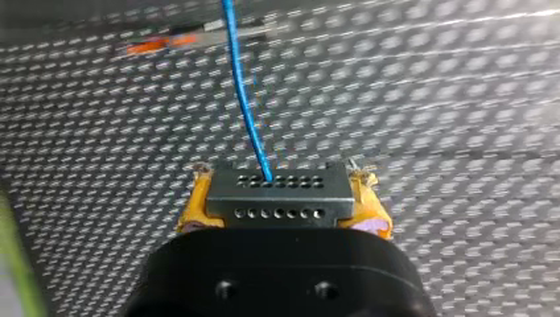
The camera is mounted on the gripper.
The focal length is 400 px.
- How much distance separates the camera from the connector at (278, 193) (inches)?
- 4.4in
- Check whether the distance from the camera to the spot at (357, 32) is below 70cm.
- yes
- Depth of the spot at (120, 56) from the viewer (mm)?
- 377mm
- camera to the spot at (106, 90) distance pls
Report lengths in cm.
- 39.6cm
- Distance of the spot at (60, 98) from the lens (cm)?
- 41.6cm
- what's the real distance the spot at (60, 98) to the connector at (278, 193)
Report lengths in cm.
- 39.1cm
